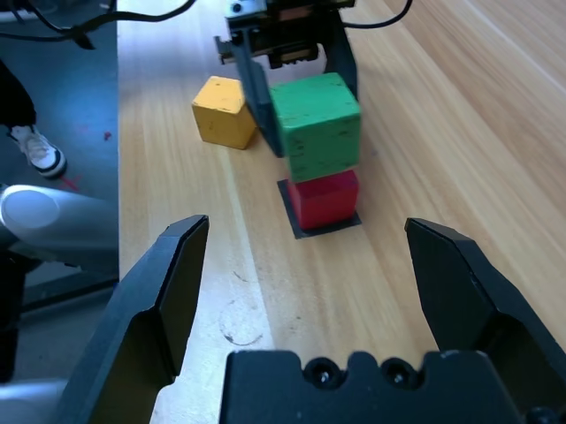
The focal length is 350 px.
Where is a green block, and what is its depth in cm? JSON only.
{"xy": [317, 109], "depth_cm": 17.5}
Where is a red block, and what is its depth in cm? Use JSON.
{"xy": [323, 200], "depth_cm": 22.1}
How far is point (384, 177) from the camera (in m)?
0.268
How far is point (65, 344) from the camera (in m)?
0.943
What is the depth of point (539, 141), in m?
0.277
